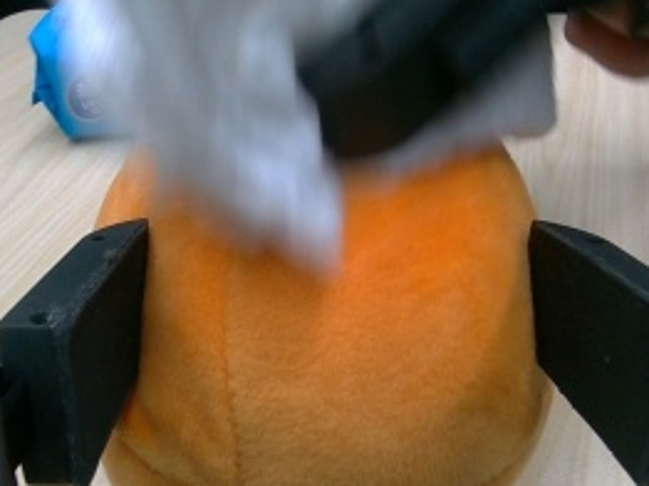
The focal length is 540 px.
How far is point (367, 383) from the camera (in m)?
0.074
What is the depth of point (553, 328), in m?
0.086
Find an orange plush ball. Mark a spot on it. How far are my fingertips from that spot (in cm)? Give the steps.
Where the fingertips would meet: pixel (335, 254), depth: about 11.4 cm
Orange plush ball: pixel (348, 355), depth: about 7.4 cm
Forward = object depth - fingertip depth = 7.4 - 11.4 = -4.0 cm
Right of the fingertips: about -0.2 cm
Down from the fingertips: about 1.1 cm
Straight-line distance = sqrt(forward^2 + right^2 + down^2) = sqrt((-4.0)^2 + (-0.2)^2 + 1.1^2) = 4.2 cm
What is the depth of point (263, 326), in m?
0.076
